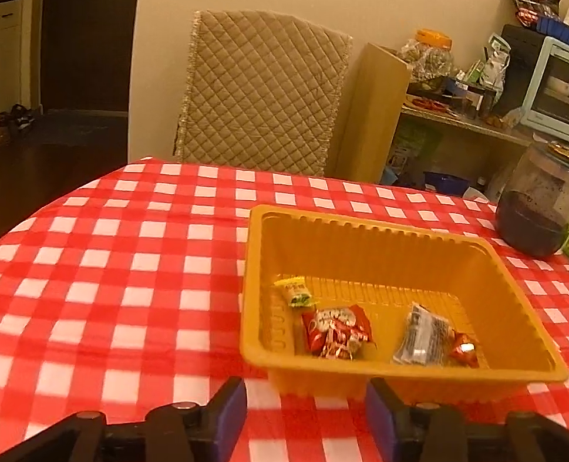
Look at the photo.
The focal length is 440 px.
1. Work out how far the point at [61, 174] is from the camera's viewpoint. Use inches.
84.4
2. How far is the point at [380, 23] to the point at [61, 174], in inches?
69.6
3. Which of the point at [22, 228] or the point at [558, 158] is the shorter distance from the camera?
point at [22, 228]
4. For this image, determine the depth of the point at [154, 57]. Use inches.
50.8
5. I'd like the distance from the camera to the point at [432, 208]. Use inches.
26.2
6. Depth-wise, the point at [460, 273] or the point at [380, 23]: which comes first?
point at [460, 273]
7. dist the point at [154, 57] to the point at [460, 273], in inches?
47.0
